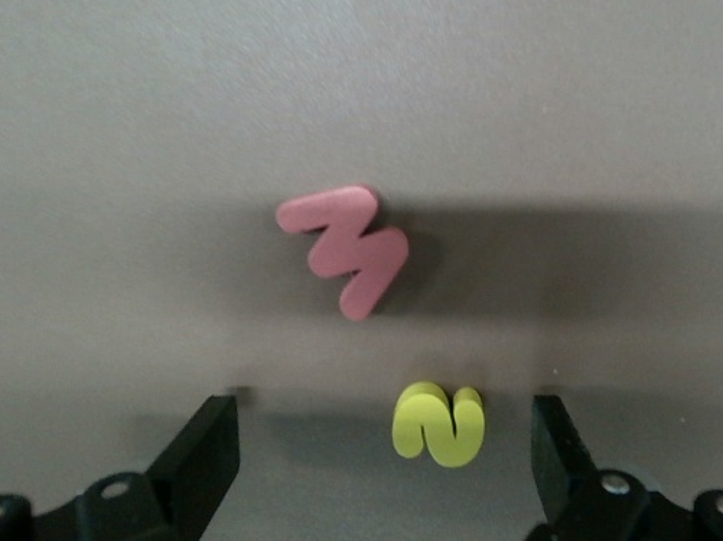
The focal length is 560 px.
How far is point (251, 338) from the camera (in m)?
0.152
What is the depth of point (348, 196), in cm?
14.1
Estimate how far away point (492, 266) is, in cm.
15.0
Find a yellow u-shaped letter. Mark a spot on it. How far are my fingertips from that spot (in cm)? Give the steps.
Where the fingertips would meet: at (384, 412), depth: about 16.4 cm
Yellow u-shaped letter: at (423, 424), depth: about 14.9 cm
Ahead = object depth - fingertip depth = 14.9 - 16.4 = -1.5 cm
Right of the fingertips: about 1.1 cm
Down from the fingertips: about -0.3 cm
Straight-line distance = sqrt(ahead^2 + right^2 + down^2) = sqrt((-1.5)^2 + 1.1^2 + (-0.3)^2) = 1.9 cm
